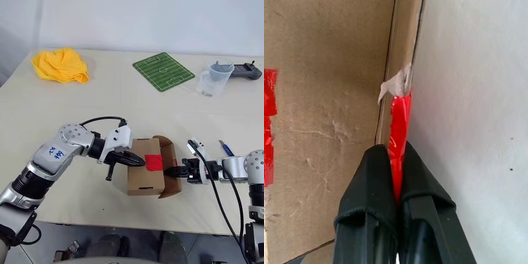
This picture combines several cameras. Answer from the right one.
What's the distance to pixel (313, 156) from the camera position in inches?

3.5

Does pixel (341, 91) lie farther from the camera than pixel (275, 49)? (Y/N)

Y

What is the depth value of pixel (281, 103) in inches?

2.8

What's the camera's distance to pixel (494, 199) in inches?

4.0

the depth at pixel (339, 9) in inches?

2.8

